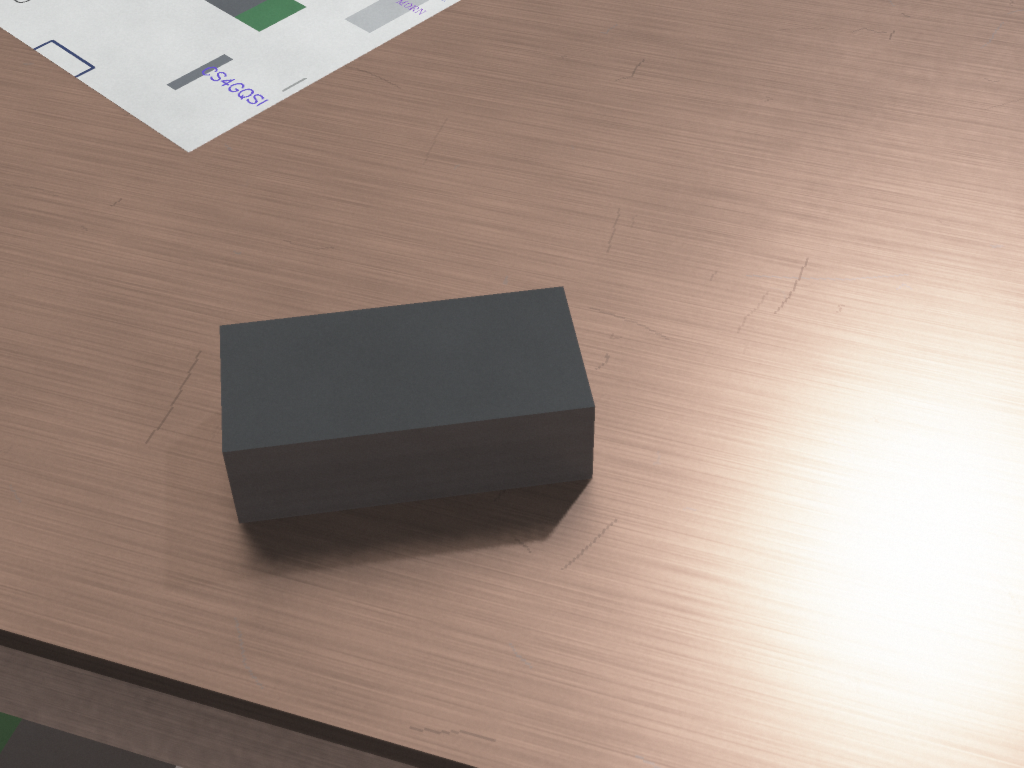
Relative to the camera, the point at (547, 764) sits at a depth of 241 mm.
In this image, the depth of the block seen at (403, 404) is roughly 270 mm.
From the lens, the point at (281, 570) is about 270 mm away.
